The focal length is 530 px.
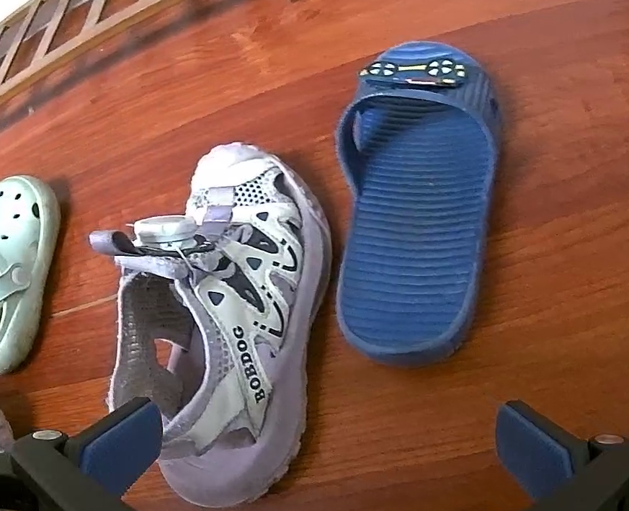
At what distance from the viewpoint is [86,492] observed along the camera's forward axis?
69 millimetres

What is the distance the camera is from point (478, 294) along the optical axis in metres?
0.248

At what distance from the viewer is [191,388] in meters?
0.257

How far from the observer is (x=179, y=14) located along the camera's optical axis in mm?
489

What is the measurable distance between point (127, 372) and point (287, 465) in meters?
0.084

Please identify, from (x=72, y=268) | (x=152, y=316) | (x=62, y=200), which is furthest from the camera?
(x=62, y=200)

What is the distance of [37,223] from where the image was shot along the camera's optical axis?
0.374 meters

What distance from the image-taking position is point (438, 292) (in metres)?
0.232

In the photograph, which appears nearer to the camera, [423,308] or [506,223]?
[423,308]

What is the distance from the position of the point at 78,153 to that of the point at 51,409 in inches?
9.09

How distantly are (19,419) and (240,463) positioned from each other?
0.204 metres

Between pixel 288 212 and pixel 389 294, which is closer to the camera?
pixel 389 294

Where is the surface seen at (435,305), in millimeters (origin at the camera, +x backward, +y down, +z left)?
(-229, 22, -53)

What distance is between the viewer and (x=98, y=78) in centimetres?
49.1

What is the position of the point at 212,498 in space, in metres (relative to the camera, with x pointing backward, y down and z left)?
(-0.222, 0.110, 0.047)

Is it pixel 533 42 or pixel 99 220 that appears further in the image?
pixel 99 220

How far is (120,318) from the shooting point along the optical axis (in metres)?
0.234

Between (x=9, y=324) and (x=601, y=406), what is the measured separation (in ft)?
1.178

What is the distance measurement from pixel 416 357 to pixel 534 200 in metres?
0.106

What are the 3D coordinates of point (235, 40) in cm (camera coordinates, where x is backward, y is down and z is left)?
(-42.6, -18.3, 6.7)

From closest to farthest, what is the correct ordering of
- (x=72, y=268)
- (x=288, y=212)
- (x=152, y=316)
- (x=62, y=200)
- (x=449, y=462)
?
1. (x=449, y=462)
2. (x=152, y=316)
3. (x=288, y=212)
4. (x=72, y=268)
5. (x=62, y=200)

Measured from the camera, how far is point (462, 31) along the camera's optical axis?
33.6cm

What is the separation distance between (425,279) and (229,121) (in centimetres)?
20.7
